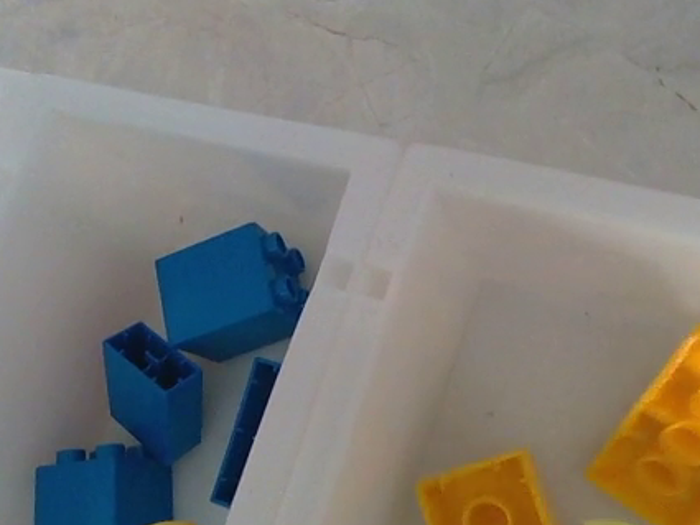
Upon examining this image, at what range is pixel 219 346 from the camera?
22.2 centimetres

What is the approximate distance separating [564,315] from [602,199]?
7.1 cm

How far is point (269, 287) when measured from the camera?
0.207 metres

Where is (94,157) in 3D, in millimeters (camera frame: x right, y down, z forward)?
(-79, -32, 207)

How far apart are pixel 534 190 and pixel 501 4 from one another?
13.7 centimetres

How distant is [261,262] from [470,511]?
9.9 cm

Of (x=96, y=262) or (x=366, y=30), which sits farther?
(x=366, y=30)

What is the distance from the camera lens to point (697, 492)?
0.158m

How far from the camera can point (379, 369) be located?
0.465 ft

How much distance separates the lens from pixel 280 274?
8.47 inches

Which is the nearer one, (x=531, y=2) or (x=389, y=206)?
(x=389, y=206)

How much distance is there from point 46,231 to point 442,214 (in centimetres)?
12.7

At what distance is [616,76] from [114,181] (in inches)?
6.85

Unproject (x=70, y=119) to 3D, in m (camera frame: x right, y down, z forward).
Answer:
(-0.082, -0.042, 0.196)

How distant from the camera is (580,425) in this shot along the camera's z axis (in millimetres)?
190

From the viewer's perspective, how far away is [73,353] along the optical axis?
224mm

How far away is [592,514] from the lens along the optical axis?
0.597ft

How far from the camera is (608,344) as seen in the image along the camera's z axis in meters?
0.192

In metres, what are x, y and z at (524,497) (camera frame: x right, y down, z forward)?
(0.048, 0.064, 0.170)

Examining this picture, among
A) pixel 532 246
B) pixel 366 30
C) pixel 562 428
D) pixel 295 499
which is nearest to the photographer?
pixel 295 499

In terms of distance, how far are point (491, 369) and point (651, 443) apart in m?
0.054

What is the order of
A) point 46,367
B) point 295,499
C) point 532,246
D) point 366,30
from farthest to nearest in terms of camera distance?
point 366,30
point 46,367
point 532,246
point 295,499

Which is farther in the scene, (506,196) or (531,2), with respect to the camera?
(531,2)
